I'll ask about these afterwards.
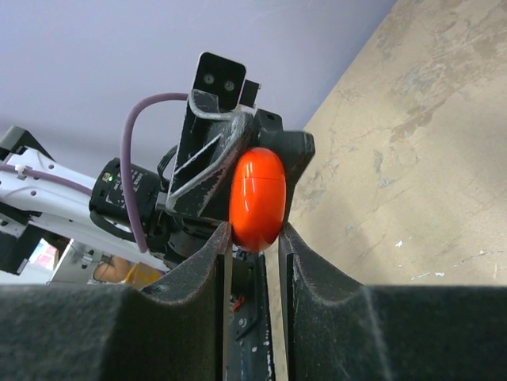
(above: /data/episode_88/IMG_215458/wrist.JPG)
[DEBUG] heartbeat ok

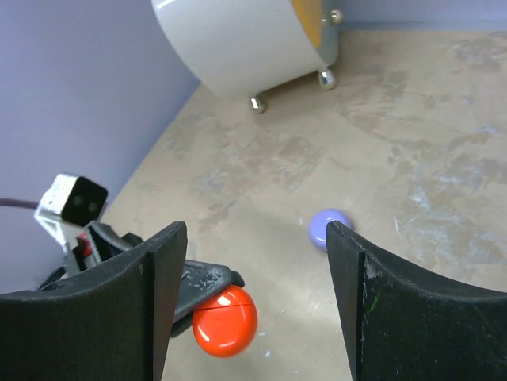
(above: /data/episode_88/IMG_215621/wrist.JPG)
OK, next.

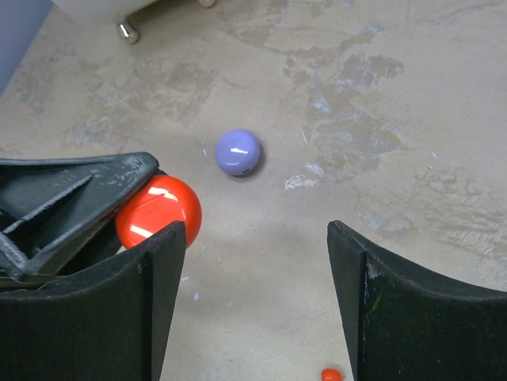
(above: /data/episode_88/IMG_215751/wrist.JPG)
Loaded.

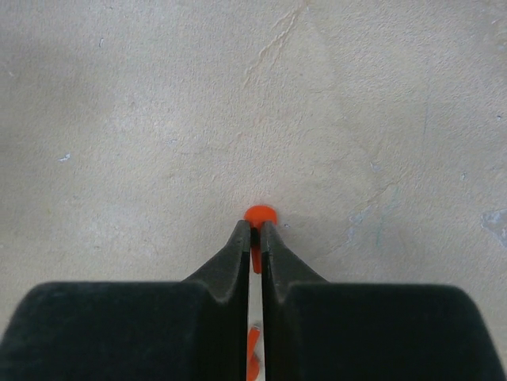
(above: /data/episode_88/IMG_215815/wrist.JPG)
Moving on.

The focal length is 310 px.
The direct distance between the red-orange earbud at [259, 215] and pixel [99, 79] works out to 10.1 centimetres.
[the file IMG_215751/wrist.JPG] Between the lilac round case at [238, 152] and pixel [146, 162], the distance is 15.3 centimetres.
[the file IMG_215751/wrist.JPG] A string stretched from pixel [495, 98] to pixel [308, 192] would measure 18.8 centimetres.
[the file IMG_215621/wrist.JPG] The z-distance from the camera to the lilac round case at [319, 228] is 35.7 centimetres.
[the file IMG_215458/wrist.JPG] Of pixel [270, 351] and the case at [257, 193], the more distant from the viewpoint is pixel [270, 351].
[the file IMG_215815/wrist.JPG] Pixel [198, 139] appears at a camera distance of 15.3 centimetres.
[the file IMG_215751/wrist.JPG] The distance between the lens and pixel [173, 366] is 29.8 centimetres.
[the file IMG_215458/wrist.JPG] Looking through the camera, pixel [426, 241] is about 28.0 centimetres away.
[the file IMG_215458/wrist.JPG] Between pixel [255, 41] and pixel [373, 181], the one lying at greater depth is pixel [255, 41].
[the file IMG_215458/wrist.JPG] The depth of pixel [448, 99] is 33.2 centimetres.
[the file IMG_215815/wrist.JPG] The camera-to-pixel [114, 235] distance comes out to 16.3 centimetres.
